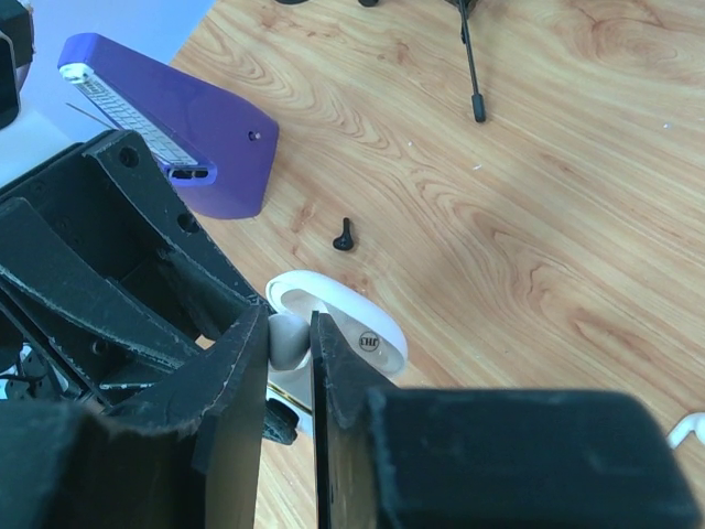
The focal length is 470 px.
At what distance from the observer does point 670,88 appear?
0.35m

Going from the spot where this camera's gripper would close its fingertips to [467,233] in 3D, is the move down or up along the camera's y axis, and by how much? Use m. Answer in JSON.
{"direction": "up", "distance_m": 0.042}

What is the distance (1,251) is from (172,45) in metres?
0.58

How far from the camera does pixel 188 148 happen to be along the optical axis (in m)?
0.40

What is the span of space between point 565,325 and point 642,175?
0.382ft

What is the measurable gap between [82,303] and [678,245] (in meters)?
0.35

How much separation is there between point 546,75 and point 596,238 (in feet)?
0.46

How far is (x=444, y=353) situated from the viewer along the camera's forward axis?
14.27 inches

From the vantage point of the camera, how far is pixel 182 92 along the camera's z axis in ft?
1.24

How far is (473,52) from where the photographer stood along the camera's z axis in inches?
16.51

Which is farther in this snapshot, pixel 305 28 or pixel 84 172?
pixel 305 28

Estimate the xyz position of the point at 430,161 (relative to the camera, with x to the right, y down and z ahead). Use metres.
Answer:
(0.065, -0.088, 0.409)

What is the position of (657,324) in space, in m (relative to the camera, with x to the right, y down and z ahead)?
(0.192, 0.038, 0.317)

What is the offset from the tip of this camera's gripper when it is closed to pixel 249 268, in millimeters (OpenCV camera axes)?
(-81, -13, 306)

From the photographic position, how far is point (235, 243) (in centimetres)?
46.9

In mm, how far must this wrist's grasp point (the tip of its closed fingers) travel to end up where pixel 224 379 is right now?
61

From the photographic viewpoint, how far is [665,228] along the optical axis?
1.079 ft

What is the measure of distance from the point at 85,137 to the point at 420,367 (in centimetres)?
54.1

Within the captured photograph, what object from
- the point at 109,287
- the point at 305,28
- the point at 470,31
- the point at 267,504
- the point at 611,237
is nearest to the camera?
the point at 109,287

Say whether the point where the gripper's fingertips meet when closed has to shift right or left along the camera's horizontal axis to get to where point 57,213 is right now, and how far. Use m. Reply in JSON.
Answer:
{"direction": "left", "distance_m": 0.085}

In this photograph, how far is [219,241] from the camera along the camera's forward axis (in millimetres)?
477

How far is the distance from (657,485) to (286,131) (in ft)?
1.58

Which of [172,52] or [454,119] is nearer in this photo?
[454,119]

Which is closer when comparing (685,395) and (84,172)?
(84,172)

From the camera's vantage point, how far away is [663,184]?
336 millimetres

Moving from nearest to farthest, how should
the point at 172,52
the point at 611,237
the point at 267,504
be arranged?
the point at 611,237 < the point at 267,504 < the point at 172,52

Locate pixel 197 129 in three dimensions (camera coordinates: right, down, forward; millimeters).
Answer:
(-133, -116, 394)
